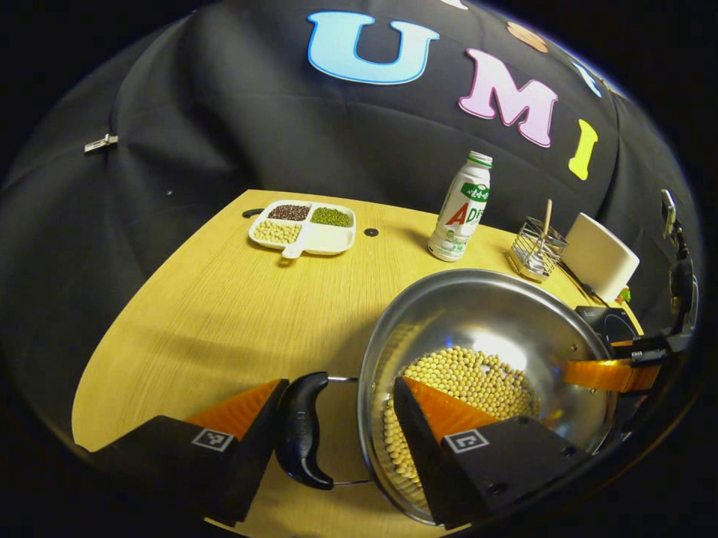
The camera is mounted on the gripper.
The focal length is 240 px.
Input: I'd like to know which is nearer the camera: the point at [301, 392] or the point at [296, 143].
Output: Closer: the point at [301, 392]
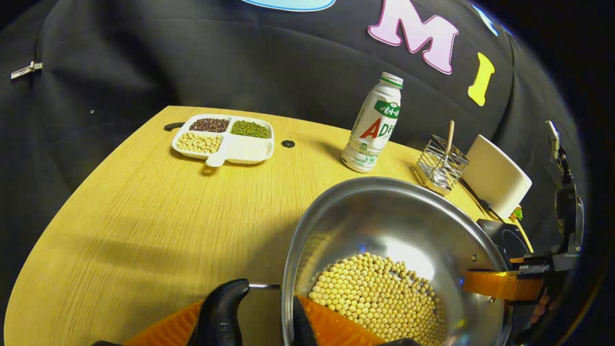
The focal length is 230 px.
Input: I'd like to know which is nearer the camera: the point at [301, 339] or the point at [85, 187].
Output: Closer: the point at [301, 339]
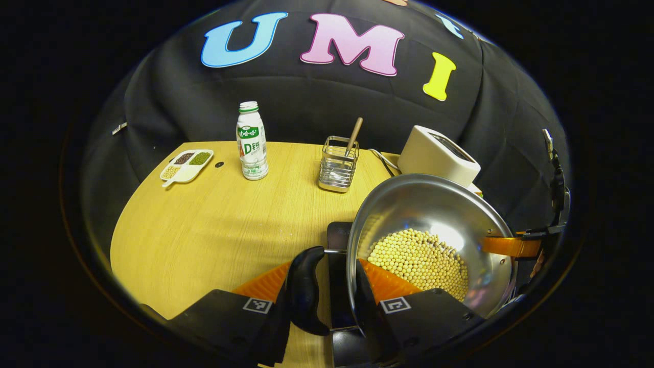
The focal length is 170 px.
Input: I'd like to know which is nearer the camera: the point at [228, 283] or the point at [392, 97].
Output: Closer: the point at [228, 283]
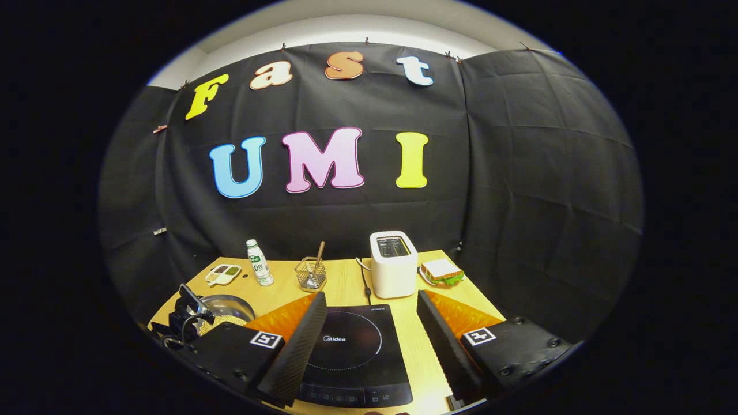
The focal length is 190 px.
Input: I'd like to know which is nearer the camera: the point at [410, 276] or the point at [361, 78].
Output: Closer: the point at [410, 276]
